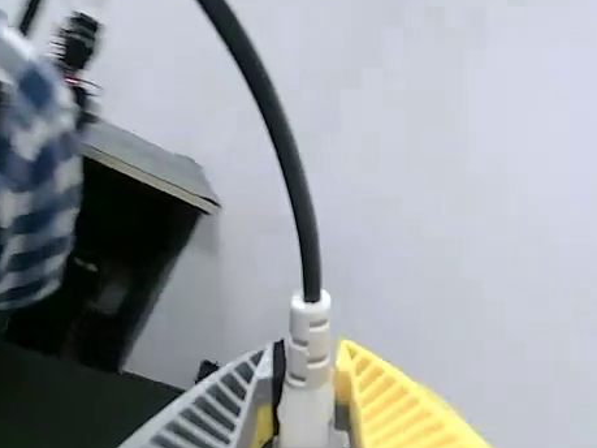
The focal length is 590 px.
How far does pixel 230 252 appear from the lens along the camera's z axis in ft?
5.072

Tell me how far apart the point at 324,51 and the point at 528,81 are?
59.8 centimetres

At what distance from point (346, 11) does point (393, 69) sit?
0.215 metres

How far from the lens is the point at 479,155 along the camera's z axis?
1077 mm

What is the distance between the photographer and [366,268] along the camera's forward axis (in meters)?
1.223

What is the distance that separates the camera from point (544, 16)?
1.077m

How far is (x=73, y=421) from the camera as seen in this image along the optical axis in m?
0.395

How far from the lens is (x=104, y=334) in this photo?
1.535 m

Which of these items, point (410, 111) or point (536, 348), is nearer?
point (536, 348)

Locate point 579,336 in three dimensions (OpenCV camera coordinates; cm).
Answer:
(38.2, 15.3, 78.5)

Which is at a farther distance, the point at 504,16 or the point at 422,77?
the point at 422,77

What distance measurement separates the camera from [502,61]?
111.9cm

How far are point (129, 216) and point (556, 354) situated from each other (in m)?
1.040

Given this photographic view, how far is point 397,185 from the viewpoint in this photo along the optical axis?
4.061 ft

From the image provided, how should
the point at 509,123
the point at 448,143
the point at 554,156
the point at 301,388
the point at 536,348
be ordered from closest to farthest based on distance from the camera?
the point at 301,388, the point at 536,348, the point at 554,156, the point at 509,123, the point at 448,143

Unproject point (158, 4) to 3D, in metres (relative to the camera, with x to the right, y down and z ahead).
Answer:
(-0.349, -0.546, 1.526)

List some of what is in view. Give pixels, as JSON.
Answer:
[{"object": "black cord", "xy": [275, 140]}]

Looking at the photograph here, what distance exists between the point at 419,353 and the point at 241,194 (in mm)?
721
